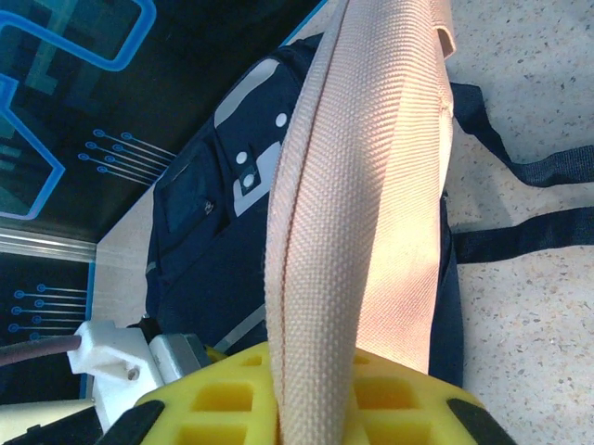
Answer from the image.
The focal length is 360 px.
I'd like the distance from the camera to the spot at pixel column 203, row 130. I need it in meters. Estimated at 0.473 meters.
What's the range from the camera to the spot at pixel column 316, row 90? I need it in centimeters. Looks like 6.9 centimeters.
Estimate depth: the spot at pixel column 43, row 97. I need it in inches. 21.0 inches.
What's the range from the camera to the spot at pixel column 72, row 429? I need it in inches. The depth is 8.0 inches.
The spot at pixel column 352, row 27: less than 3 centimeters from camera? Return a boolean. False
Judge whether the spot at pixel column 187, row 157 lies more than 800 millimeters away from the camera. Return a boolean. False
